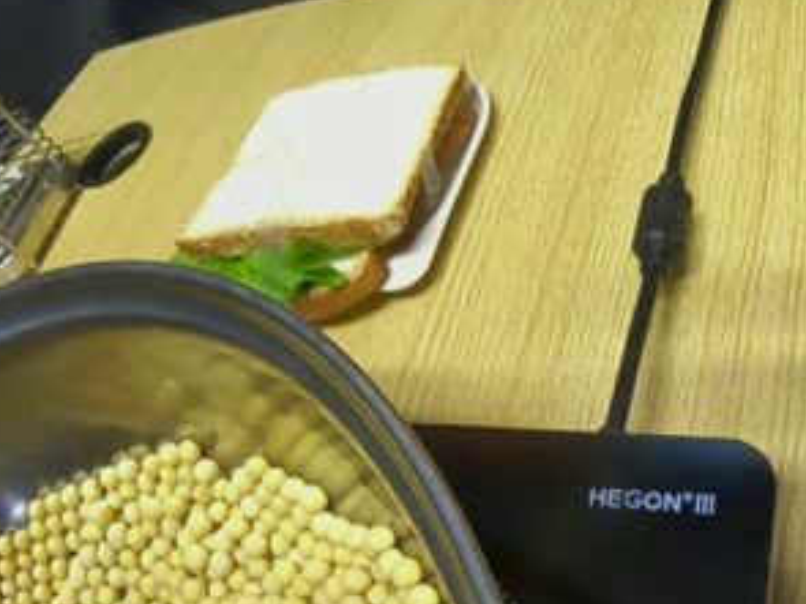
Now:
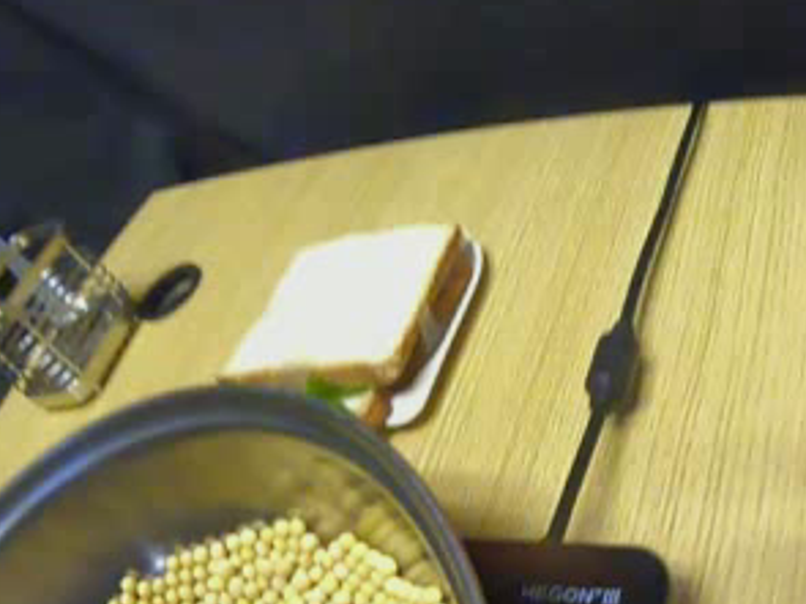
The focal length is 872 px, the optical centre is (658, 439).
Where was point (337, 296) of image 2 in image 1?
[320, 146]
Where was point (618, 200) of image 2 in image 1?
[646, 44]
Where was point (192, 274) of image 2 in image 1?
[142, 133]
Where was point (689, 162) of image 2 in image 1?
[727, 7]
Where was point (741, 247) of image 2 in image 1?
[793, 100]
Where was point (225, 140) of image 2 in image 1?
out of view
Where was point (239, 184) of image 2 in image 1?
[193, 37]
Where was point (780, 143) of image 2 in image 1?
out of view
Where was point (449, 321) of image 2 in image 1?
[454, 171]
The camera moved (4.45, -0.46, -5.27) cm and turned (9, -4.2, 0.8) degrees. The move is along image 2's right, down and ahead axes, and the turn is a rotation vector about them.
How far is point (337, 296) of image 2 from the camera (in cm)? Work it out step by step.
Match in image 1: (320, 146)
Lens distortion: too large to triangulate
Estimated depth ≈ 42.6 cm
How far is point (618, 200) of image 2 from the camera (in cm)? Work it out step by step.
Match in image 1: (646, 44)
Lens distortion: too large to triangulate
Estimated depth ≈ 48.8 cm
